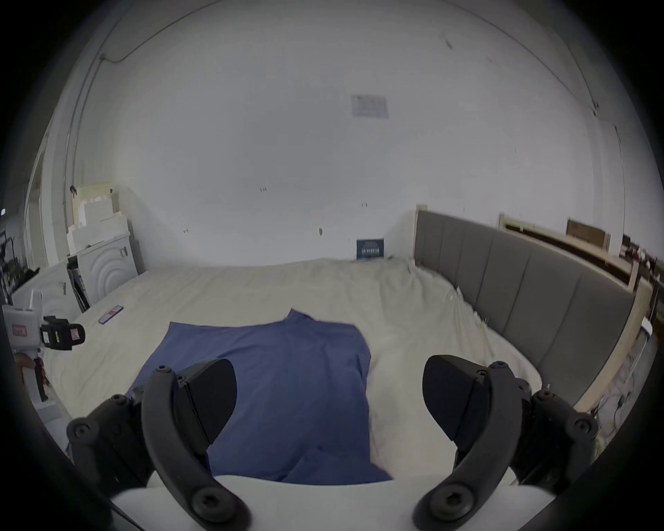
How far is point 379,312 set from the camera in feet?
2.09

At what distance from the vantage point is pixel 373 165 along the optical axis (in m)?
1.07

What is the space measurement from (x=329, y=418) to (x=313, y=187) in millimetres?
1112

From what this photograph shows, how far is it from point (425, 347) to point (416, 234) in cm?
81.1

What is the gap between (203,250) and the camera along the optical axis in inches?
47.44

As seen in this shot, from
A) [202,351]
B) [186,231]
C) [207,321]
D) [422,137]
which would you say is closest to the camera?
[202,351]

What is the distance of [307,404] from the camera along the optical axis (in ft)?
1.12

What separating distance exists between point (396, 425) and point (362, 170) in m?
1.19

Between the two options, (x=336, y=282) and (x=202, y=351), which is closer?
(x=202, y=351)

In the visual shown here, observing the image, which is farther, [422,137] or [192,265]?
[192,265]

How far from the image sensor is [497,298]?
0.45 m

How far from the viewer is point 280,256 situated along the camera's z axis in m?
1.24

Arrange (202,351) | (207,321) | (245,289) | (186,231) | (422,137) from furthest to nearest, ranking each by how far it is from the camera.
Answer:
(186,231) → (422,137) → (245,289) → (207,321) → (202,351)

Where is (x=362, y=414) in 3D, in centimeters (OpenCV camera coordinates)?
(6.0, 29.5, 31.5)

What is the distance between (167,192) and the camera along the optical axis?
3.411 ft

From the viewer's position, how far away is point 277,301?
0.74m

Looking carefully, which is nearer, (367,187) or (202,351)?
(202,351)

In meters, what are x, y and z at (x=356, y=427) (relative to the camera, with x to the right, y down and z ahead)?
(0.045, 0.307, 0.289)

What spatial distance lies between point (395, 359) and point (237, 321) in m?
0.52

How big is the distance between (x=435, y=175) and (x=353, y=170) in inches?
21.82

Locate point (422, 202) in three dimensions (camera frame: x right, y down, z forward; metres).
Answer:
(0.585, -0.416, 1.153)

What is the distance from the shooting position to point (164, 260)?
121.4 cm

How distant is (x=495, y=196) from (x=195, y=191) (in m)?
2.20
